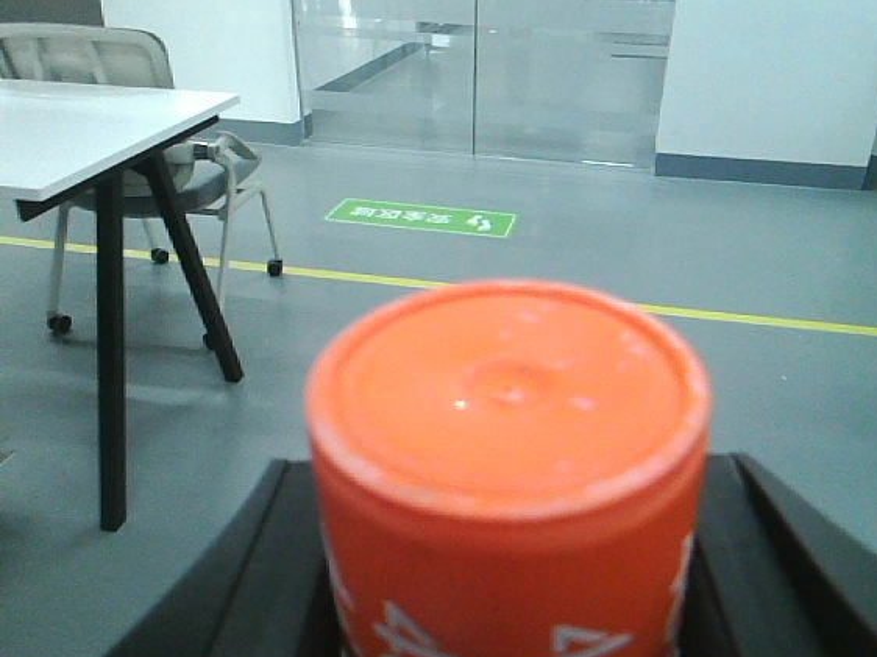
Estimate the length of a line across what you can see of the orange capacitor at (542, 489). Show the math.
Actual size ≈ 3.9 cm
Edge pixels: (317, 489), (699, 489)
Size in pixels = 699 − 317 = 382 px
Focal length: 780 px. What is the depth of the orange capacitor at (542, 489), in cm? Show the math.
Distance = focal length × actual size ÷ size in pixels = 780 × 3.9 ÷ 382 = 8.0 cm
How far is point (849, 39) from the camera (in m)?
3.46
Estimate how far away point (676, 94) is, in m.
3.69
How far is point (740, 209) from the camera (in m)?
3.42
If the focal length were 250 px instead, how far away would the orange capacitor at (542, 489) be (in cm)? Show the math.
Distance = focal length × actual size ÷ size in pixels = 250 × 3.9 ÷ 382 = 2.6 cm
